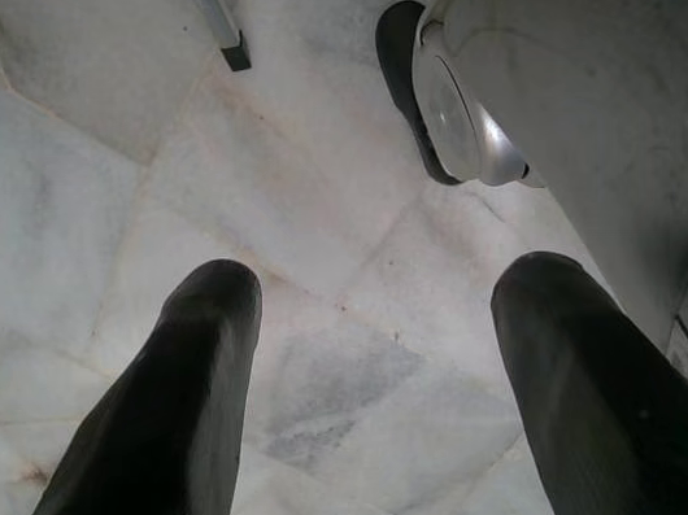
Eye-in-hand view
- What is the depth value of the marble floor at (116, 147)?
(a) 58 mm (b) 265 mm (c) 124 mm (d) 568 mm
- (d)
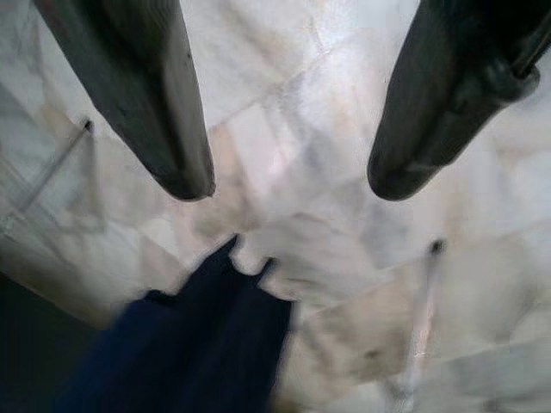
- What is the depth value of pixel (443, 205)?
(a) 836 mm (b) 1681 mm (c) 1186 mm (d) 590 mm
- (a)
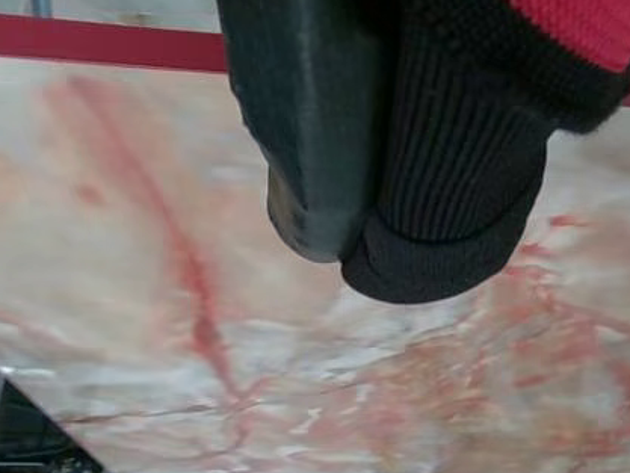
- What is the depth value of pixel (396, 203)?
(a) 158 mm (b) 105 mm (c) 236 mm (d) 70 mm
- (d)
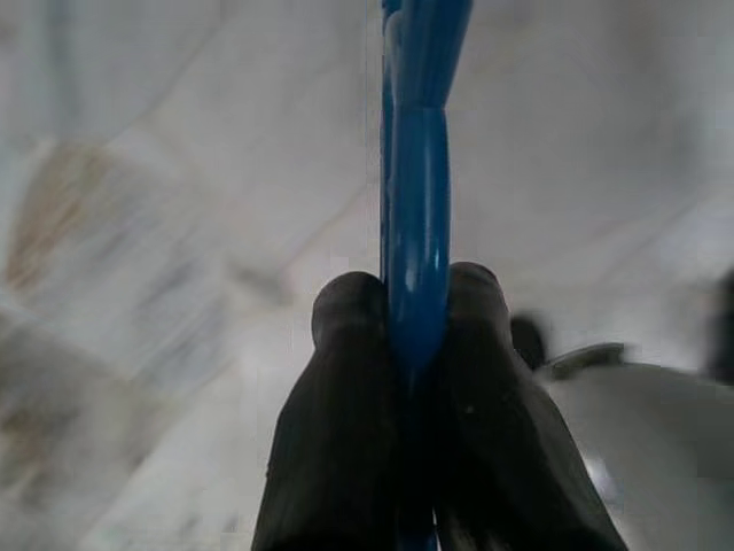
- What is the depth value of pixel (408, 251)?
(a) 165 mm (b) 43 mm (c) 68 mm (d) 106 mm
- (c)
